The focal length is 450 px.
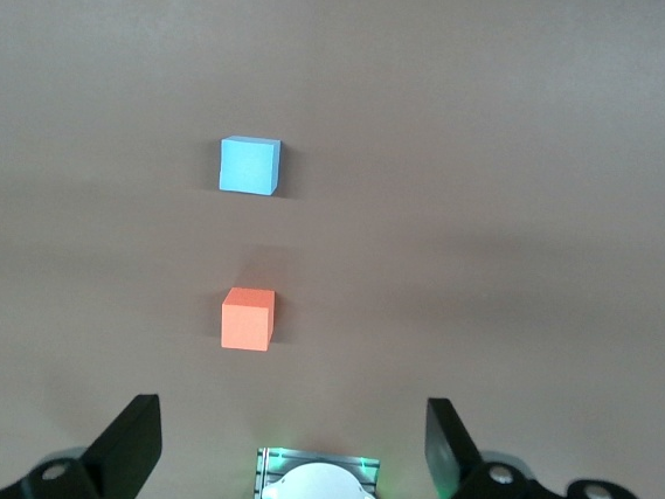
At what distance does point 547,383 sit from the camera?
67.6cm

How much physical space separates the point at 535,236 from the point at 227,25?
47.5 cm

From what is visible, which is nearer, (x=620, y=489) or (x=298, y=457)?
(x=620, y=489)

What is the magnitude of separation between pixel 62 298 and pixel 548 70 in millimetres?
715

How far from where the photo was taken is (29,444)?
722mm

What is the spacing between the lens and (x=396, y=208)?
1.955ft

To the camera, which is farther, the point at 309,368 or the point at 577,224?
the point at 309,368

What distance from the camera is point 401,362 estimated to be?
0.67 m

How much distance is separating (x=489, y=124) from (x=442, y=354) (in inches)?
12.89

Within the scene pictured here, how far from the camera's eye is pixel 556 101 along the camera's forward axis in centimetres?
55.1

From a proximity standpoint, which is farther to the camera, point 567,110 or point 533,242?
point 533,242

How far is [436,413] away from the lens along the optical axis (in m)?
0.14

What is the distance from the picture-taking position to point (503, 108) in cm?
55.5

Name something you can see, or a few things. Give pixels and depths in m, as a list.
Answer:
- orange block (246, 318): 0.584 m
- blue block (251, 165): 0.521 m

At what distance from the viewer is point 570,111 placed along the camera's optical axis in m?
0.56

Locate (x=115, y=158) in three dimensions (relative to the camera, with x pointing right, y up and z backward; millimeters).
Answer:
(-281, 118, -577)

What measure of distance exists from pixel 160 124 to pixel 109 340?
0.33 m

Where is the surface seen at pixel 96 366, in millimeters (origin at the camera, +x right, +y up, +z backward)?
(-355, -176, -675)
